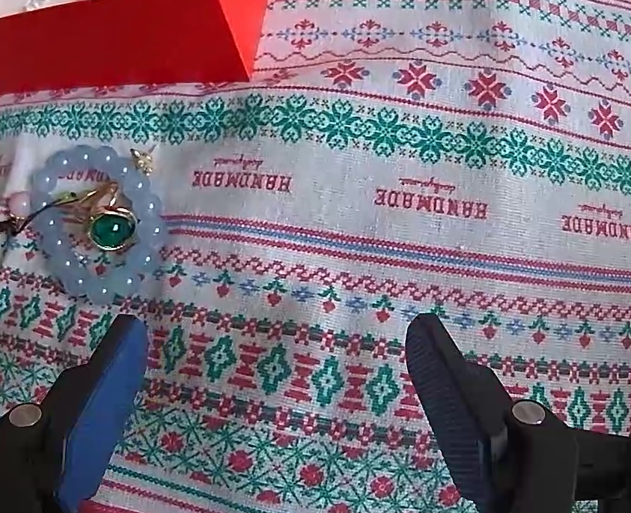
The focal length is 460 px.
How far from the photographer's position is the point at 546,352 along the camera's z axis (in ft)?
0.479

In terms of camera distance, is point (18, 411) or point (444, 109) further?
point (444, 109)

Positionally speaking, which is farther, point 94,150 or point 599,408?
point 94,150

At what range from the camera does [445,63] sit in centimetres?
16.8

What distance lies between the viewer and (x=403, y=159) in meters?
0.165

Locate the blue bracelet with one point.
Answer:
(99, 222)

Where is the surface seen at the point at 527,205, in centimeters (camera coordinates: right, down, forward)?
(7.8, -1.7, 15.6)

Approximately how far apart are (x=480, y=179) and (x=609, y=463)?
11.3 cm

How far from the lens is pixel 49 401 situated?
0.077m

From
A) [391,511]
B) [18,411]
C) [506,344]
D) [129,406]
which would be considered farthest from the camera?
[506,344]

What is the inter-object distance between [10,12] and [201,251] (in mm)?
173

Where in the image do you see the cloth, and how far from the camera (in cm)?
(518,146), 16.0 cm

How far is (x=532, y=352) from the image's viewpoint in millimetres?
147

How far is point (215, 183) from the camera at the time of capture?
0.565ft

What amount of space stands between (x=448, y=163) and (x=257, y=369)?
99mm

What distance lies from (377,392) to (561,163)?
0.110 meters

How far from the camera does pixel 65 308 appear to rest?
0.543ft

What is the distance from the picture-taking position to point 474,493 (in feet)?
0.239

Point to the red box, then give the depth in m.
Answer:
[114, 34], 0.158 m

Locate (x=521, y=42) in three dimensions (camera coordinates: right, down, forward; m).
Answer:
(0.091, -0.089, 0.169)
